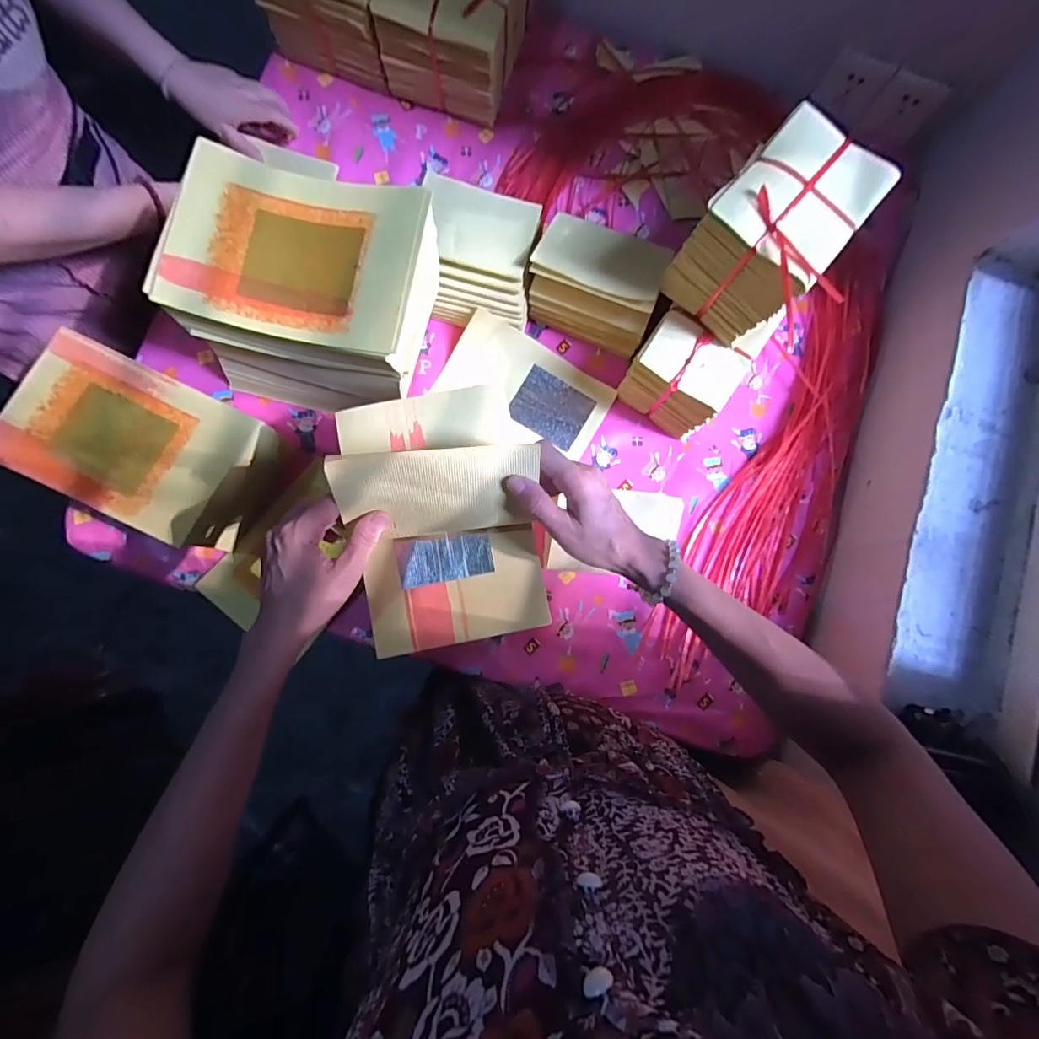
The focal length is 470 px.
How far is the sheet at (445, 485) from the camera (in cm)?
38.1
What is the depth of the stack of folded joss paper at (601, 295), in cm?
61.1
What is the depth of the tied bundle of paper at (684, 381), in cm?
62.1
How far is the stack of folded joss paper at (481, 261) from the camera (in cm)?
63.4
